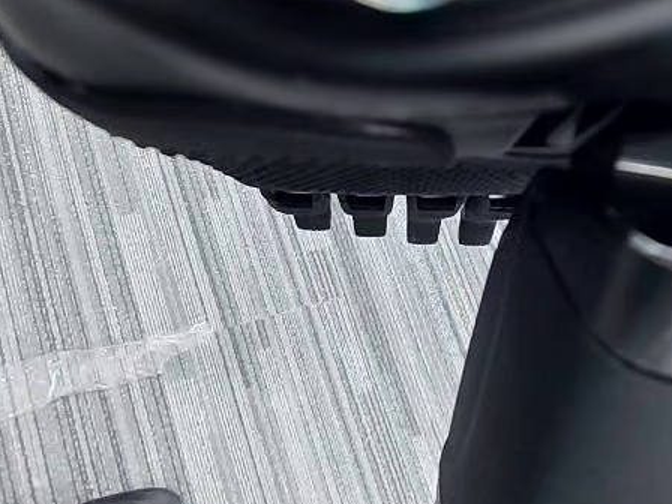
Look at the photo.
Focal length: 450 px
### What's the camera's distance to the point at 174,474? Report lengths in inches. Number only.
21.9

### depth from camera for the point at 269,485
Report lengths in inches. Number only.
22.6

### What's the z-distance of the point at 414,446 from the camera? Report lengths in inches. Number only.
25.0

### What's the range from the camera to the point at 138,365? Report lengths in inches. Number only.
22.8

### Estimate the camera's range to the point at 410,458. Report lengths in inches. Number only.
24.8

